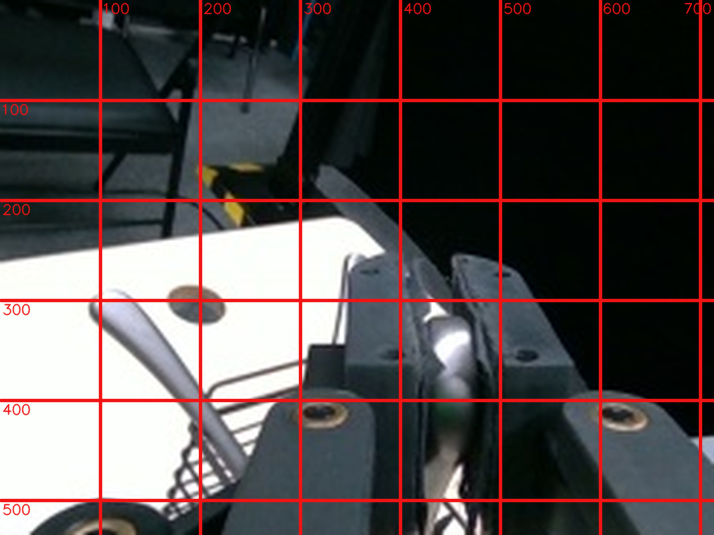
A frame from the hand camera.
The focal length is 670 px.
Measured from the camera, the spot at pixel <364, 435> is 2.7in away.
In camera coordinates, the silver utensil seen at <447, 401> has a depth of 3.4in.
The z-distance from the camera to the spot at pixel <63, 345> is 19.0in.
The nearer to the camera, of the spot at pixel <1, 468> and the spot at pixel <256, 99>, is the spot at pixel <1, 468>.
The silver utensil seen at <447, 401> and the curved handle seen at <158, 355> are 8.9in apart.
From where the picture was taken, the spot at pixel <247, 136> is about 86.5in away.
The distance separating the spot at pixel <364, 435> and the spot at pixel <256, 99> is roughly 97.7in.
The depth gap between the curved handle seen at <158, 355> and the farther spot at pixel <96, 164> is 58.6in.
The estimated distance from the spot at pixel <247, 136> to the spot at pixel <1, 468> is 74.3in.
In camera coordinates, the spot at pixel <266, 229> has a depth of 27.2in.
